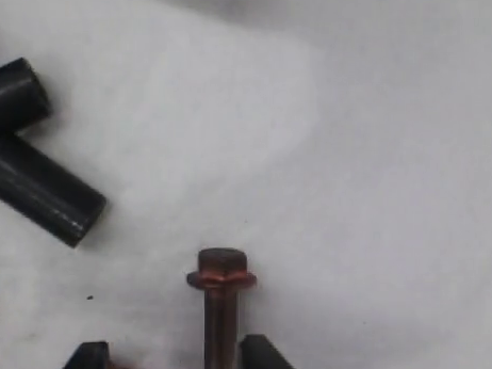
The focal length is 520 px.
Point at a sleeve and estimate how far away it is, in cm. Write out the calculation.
Pixel: (42, 189)
Edges: (24, 214), (58, 163)
Size in the image = sqrt((58 - 24)^2 + (214 - 163)^2) = 61 px
Real size ≈ 1.7 cm
Depth = focal length * real size / size in the image = 520 * 1.7 / 61 = 14.5 cm
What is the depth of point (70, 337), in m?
0.151
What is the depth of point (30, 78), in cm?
13.6
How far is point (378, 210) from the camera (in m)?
0.154
